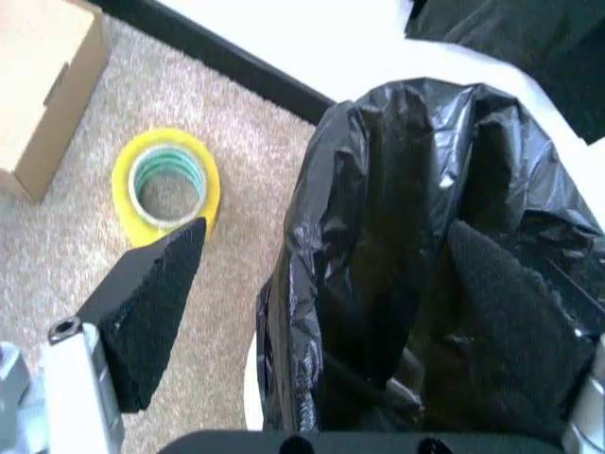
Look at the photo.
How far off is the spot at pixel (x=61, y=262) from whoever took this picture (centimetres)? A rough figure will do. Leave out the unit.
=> 35
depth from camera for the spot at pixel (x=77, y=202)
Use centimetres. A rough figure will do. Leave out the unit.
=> 37
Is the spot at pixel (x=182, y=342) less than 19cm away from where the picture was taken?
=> no
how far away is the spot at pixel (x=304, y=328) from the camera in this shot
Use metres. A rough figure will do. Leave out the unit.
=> 0.12
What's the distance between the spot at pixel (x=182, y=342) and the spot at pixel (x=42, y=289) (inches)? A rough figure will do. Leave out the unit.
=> 6
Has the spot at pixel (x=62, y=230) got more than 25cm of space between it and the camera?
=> yes
